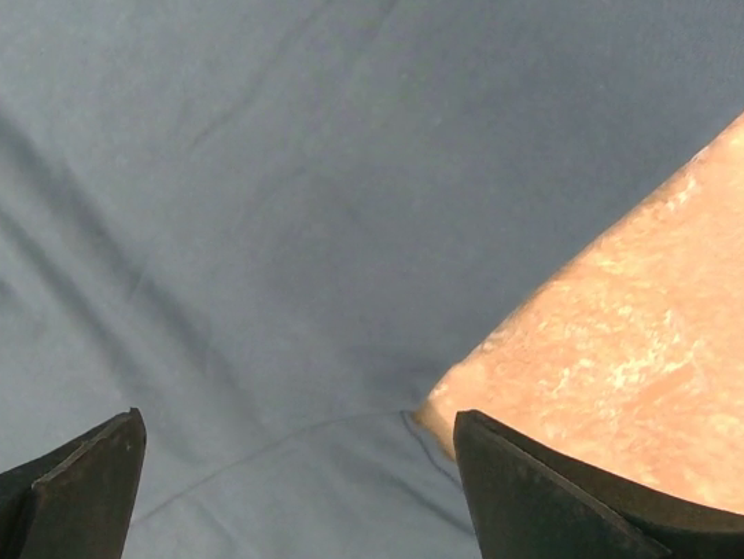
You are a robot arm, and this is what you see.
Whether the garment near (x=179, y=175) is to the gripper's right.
No

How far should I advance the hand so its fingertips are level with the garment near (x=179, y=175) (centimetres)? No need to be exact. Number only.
7

